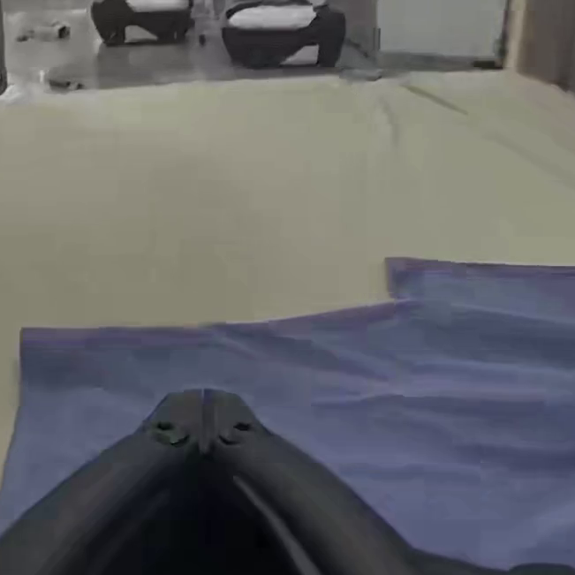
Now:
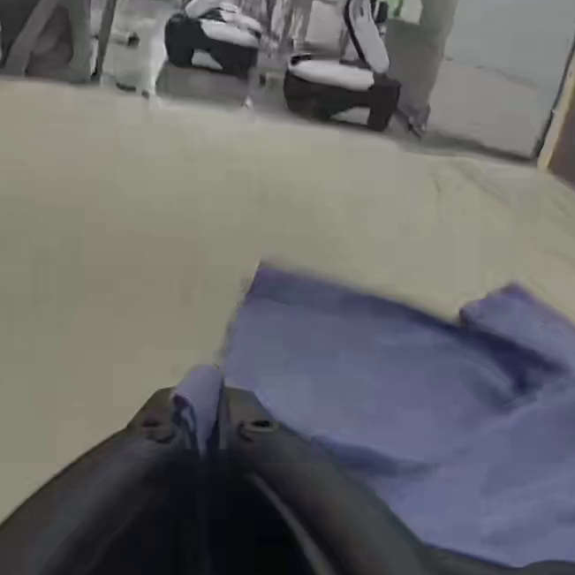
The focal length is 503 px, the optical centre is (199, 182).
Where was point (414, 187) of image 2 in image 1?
[367, 130]
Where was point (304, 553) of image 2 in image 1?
on the gripper
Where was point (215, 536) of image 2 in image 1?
on the gripper
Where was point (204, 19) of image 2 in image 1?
out of view
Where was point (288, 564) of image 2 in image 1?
on the gripper
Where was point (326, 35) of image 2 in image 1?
out of view
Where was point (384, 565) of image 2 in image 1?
on the gripper
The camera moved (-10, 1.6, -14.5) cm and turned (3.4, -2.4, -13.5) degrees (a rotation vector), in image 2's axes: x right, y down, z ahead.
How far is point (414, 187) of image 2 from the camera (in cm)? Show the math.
In image 1: (367, 130)
Lens distortion: too large to triangulate
Depth by eye ≈ 79.9 cm
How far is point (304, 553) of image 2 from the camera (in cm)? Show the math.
In image 1: it moves with the camera, so can't triangulate
Depth by eye ≈ 6.2 cm
